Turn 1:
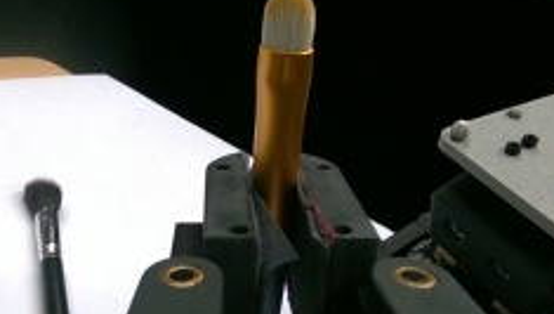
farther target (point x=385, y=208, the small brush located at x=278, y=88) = point x=385, y=208
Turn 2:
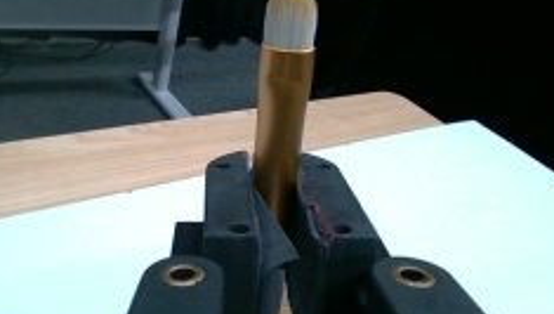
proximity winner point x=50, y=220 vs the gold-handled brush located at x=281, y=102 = gold-handled brush located at x=281, y=102
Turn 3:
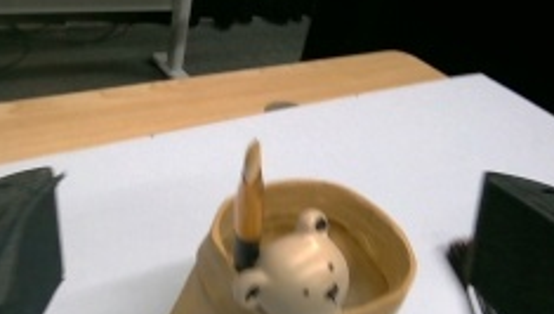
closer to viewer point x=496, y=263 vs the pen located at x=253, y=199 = point x=496, y=263
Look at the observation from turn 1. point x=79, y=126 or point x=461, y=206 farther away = point x=79, y=126
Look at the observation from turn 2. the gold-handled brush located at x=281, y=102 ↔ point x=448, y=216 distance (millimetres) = 335
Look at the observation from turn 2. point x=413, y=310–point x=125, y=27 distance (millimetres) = 1736
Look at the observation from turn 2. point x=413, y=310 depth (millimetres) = 66
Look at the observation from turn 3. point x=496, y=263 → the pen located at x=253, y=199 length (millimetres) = 52
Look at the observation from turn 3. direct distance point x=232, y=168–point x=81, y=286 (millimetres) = 133
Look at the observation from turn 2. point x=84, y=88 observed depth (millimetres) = 1752
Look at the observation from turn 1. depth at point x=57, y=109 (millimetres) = 467
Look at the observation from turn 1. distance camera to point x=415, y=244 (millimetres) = 202
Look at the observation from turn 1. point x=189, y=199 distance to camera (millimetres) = 419
